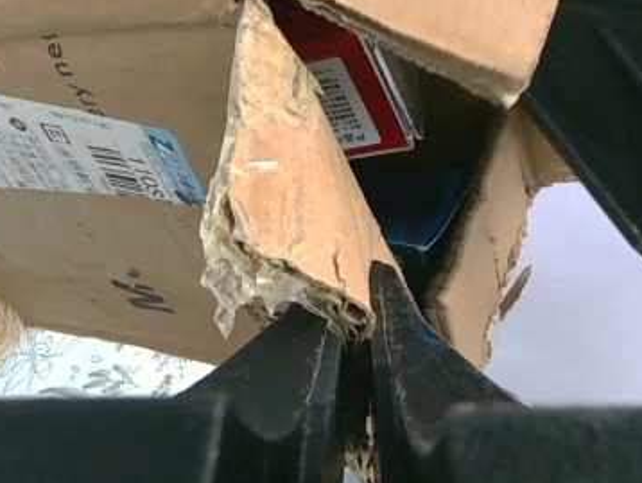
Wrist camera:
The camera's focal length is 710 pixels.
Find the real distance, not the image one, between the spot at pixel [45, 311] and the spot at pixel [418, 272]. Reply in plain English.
The straight-line distance between the spot at pixel [45, 311] and the spot at pixel [418, 272] is 0.164 m.
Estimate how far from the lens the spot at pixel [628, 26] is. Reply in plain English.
The spot at pixel [628, 26] sits 0.138 m from the camera.
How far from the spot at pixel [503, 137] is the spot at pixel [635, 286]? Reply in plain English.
From the spot at pixel [635, 286] to the spot at pixel [503, 137] it is 0.520 m.
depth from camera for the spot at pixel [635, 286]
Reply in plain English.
The distance from the camera to the spot at pixel [635, 286] is 0.690 m.
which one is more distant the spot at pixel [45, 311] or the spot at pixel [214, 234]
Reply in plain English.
Between the spot at pixel [45, 311] and the spot at pixel [214, 234], the more distant from the lens is the spot at pixel [45, 311].
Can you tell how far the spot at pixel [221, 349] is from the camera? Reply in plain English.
The spot at pixel [221, 349] is at a depth of 0.238 m.
